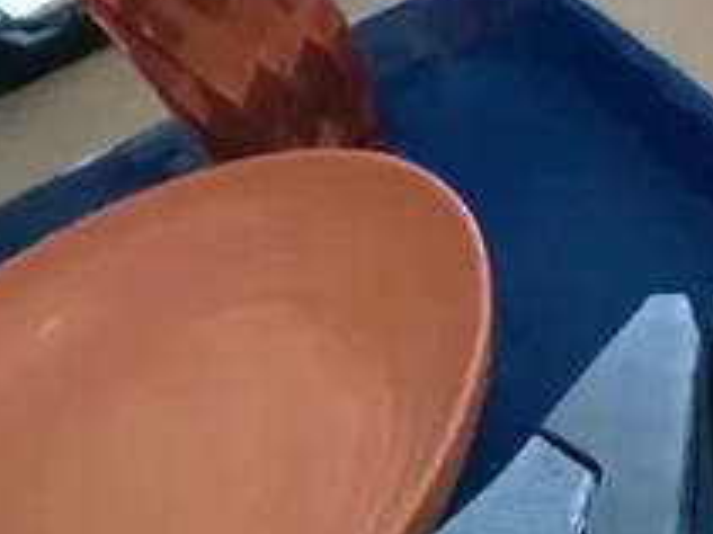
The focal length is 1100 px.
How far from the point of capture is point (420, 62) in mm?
491

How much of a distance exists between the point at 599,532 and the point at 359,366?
0.283 meters

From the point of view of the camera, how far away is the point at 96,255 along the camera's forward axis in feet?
1.378

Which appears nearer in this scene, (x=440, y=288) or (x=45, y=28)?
(x=440, y=288)

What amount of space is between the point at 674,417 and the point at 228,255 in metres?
0.336

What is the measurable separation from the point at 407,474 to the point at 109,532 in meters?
0.099

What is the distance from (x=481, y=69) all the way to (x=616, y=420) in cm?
39.9

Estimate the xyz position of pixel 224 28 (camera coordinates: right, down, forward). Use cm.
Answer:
(-4.8, -9.1, 43.4)

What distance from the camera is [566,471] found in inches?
2.72

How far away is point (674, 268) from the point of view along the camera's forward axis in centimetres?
31.7

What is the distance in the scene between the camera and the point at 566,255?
34.5 cm

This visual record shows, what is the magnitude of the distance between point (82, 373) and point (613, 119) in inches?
7.98

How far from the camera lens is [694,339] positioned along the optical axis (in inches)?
3.56

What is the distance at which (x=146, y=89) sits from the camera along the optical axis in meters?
0.692

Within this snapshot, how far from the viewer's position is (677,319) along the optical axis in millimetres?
95

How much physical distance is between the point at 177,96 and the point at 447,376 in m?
0.209

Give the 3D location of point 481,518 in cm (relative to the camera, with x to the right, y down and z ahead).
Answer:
(0.7, 1.5, 6.5)

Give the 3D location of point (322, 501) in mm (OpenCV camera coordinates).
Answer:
(-7, 64, 316)

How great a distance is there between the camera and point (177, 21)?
0.433 metres
